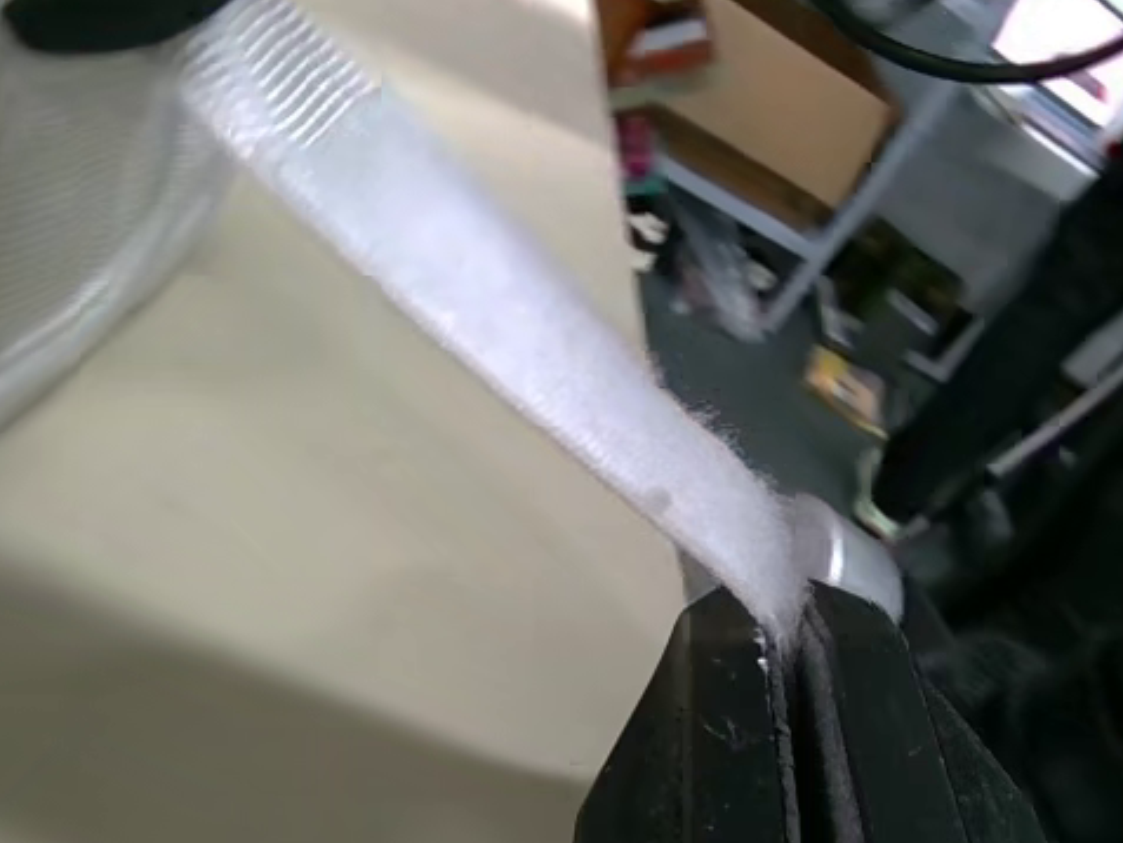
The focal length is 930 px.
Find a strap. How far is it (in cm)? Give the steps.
Position in the image: (472, 281)
Endpoints: (209, 26), (801, 593)
Apparent size = √((801 - 209)² + (593 - 26)²) = 820 px
True size ≈ 6.4 cm
Depth = focal length × true size / apparent size = 930 × 6.4 / 820 = 7.3 cm
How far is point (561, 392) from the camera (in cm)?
7.7
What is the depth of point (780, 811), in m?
0.063
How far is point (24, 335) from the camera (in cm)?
11.0
